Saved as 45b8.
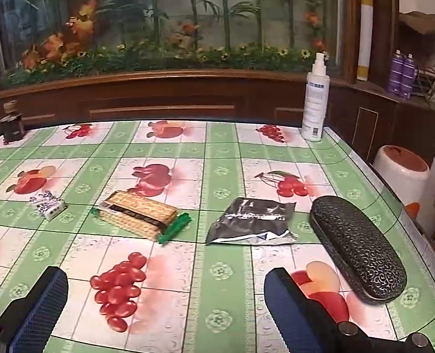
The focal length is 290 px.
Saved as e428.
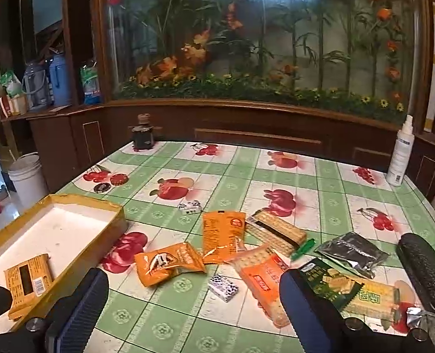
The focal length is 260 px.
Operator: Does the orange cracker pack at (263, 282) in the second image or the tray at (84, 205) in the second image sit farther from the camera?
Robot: Looks like the tray.
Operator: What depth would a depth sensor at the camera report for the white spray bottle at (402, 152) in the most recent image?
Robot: The white spray bottle at (402, 152) in the most recent image sits about 489mm away.
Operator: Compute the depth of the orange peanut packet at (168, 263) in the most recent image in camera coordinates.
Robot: About 297mm.
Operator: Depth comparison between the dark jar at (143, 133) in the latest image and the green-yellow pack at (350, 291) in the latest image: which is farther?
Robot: The dark jar, it's more distant.
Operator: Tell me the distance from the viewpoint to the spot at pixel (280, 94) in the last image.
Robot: The spot at pixel (280, 94) in the last image sits about 1254mm away.
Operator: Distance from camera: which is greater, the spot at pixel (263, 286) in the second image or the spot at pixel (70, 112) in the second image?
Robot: It would be the spot at pixel (70, 112) in the second image.
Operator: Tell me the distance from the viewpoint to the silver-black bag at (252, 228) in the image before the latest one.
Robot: It's about 300mm away.
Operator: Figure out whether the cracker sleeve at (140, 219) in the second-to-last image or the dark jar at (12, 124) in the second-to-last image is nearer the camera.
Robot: Closer: the cracker sleeve
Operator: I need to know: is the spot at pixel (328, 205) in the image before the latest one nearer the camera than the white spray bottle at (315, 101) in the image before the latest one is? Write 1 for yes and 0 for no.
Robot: 1
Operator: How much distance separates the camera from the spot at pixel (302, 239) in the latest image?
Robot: It's 346mm away.
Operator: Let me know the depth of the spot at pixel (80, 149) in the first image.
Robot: Roughly 493mm from the viewpoint.
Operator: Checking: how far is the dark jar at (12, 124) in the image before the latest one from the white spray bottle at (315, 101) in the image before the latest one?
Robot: Approximately 648mm.
